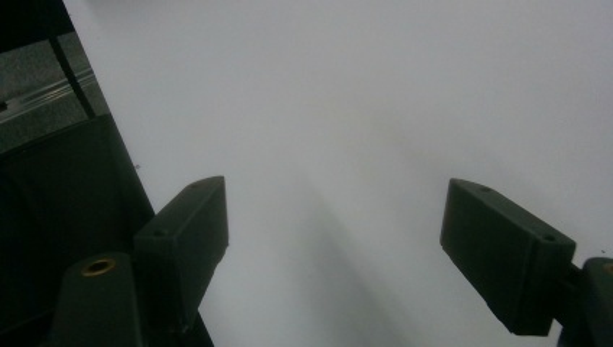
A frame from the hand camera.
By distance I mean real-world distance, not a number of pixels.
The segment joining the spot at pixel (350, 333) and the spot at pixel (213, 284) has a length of 7.2 cm.
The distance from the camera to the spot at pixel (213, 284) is 16.1 cm.
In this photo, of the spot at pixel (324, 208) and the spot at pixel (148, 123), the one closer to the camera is the spot at pixel (324, 208).
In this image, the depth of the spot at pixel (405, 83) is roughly 22.2 cm.
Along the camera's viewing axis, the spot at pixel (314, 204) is 18.0 cm out.
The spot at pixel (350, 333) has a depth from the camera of 14.6 cm.
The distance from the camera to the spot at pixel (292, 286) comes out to 15.8 cm.
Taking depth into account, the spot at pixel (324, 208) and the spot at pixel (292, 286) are 4.5 cm apart.
